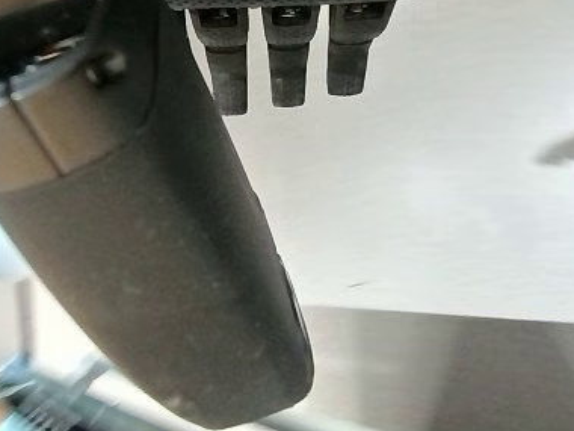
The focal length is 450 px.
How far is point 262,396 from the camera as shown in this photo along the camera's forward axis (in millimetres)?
88

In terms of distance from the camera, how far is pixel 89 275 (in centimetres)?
6.1

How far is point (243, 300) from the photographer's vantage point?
7.2 cm

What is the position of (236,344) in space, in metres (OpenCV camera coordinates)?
(-0.009, 0.021, 0.077)

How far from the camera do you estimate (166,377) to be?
0.077 meters

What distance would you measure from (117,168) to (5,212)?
0.016 metres

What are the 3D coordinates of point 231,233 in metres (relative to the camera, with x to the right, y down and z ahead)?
(-0.008, 0.003, 0.067)

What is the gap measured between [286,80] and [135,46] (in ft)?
0.428

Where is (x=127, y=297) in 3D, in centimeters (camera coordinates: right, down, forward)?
(-2.3, 1.2, 6.5)

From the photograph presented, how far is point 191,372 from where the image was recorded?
7.8cm

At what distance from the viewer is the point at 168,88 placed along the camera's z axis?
0.177 feet

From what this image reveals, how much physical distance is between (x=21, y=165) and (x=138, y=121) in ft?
0.046

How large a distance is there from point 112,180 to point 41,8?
0.020m

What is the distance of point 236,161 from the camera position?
7.0 cm

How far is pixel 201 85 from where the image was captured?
2.42 inches

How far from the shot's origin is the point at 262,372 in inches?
3.32
